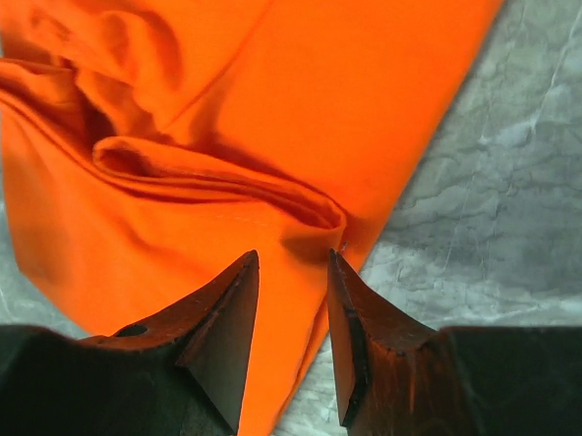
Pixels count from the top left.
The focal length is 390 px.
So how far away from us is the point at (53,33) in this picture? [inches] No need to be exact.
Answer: approximately 6 in
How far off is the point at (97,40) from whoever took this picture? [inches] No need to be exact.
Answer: approximately 6 in
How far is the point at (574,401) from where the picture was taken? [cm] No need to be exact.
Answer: approximately 3 cm
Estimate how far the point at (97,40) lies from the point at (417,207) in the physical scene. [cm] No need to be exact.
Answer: approximately 14 cm
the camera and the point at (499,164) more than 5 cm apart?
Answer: yes
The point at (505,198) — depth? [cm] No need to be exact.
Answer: approximately 13 cm
